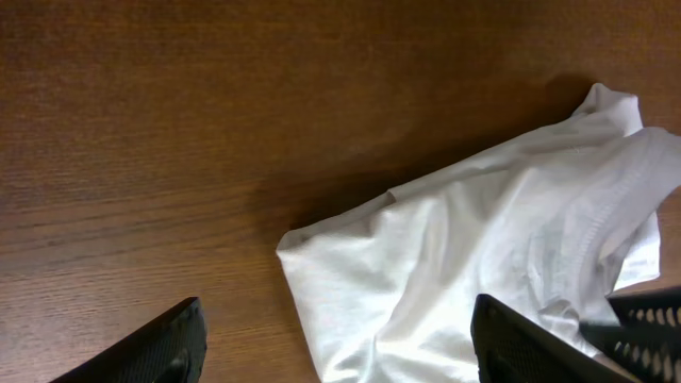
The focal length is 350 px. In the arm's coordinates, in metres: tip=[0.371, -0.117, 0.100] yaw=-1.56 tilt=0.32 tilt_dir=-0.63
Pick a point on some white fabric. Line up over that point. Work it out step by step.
White fabric: at (516, 227)
Spot straight below the gripper: (303, 212)
Gap right in the picture ≈ 0.133 m
Gap up in the picture ≈ -0.010 m
Picture right, in the arm's axes = (cos(yaw), sin(yaw)) = (cos(-1.56), sin(-1.56)) = (0.011, -1.000)
Picture up, in the arm's axes = (-sin(yaw), cos(yaw)) = (1.000, 0.011)
Move = gap right × picture right + gap up × picture up = 0.133 × (0.011, -1.000) + (-0.010) × (1.000, 0.011) = (-0.009, -0.133) m
Goal = tip + move = (0.371, -0.117) + (-0.009, -0.133) = (0.362, -0.250) m
Length of the move = √((-0.009)² + (-0.133)²) = 0.133 m
Lined up already (within 0.02 m)? 0.133 ≥ 0.02, so no
